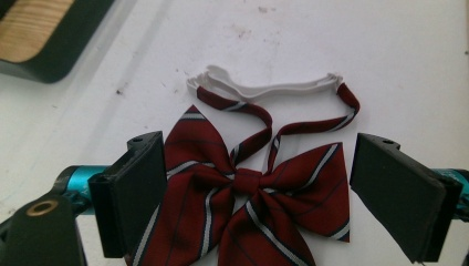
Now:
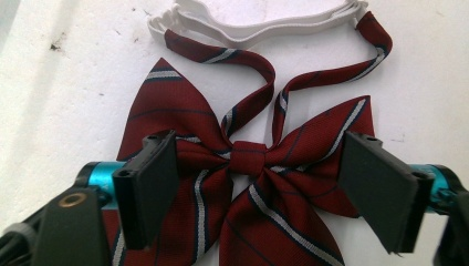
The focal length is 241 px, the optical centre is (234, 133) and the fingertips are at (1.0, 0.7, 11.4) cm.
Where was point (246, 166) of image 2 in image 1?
[245, 186]
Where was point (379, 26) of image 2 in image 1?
[351, 93]
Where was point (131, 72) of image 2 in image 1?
[169, 113]
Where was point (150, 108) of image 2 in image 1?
[181, 139]
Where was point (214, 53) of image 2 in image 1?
[230, 104]
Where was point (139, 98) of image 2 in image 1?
[174, 131]
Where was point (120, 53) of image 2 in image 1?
[163, 99]
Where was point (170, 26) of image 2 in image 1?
[202, 83]
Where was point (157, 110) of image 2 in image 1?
[185, 140]
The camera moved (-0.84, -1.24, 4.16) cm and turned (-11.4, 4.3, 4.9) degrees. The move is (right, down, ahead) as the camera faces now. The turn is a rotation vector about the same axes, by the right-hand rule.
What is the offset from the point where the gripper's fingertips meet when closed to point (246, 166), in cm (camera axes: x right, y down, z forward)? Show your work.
In image 1: (245, 186)
Lens distortion: small
Without the rotation = (245, 186) rotated by (11.4, -4.3, -4.9) degrees = (229, 137)
Disparity in y = 137 - 166 = -29 px
Pixels from centre = 137 - 133 = 4 px
Depth = (focal length * move down - pixels from centre * move ahead) / disparity = (241 * (-1.24) - 4 * 4.16) / (-29) = (-298.84 - 16.64) / (-29) = -315.48 / (-29) = 10.9 cm
Right of the camera = (x - centre x) * depth / focal length = (246 - 234) * 10.9 / 241 = 0.5 cm
Down from the camera = (y - centre y) * depth / focal length = (166 - 133) * 10.9 / 241 = 1.5 cm
From the fingertips = (right, down, depth) - fingertips = (0.5, 1.5, 10.9) - (1.0, 0.7, 11.4) = (-0.5, 0.8, -0.5) cm
Would closing now pinch that exact spot? yes
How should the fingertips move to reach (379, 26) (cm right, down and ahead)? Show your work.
In image 1: (351, 93)
Lens distortion: small
Without the rotation = (351, 93) rotated by (11.4, -4.3, -4.9) degrees = (329, 34)
Disparity in x = 329 - 379 = -50 px
Pixels from centre = 329 - 234 = 95 px
Depth = (focal length * move right - pixels from centre * move ahead) / disparity = (241 * (-0.84) - 95 * 4.16) / (-50) = (-202.44 - 395.2) / (-50) = -597.64 / (-50) = 12.0 cm
Right of the camera = (x - centre x) * depth / focal length = (379 - 234) * 12.0 / 241 = 7.2 cm
Down from the camera = (y - centre y) * depth / focal length = (26 - 133) * 12.0 / 241 = -5.3 cm
From the fingertips = (right, down, depth) - fingertips = (7.2, -5.3, 12.0) - (1.0, 0.7, 11.4) = (6.2, -6.0, 0.6) cm
Would closing now pinch that exact spot? no
